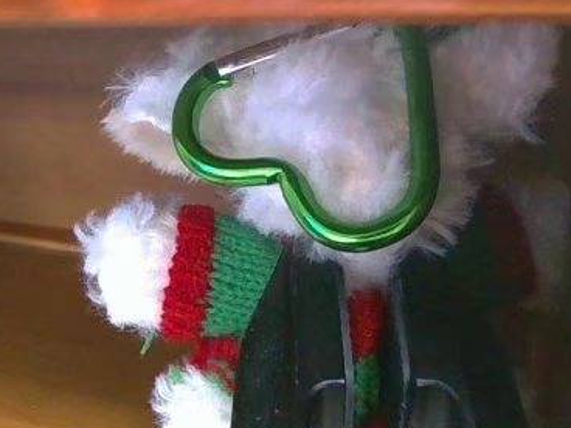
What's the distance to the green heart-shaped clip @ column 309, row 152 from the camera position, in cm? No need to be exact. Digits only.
9

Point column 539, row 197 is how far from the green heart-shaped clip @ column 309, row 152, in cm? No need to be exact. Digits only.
4

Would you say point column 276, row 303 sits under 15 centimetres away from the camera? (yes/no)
yes

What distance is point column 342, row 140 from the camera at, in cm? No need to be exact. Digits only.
8

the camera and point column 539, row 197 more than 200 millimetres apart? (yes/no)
no

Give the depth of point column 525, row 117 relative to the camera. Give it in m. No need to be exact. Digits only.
0.09

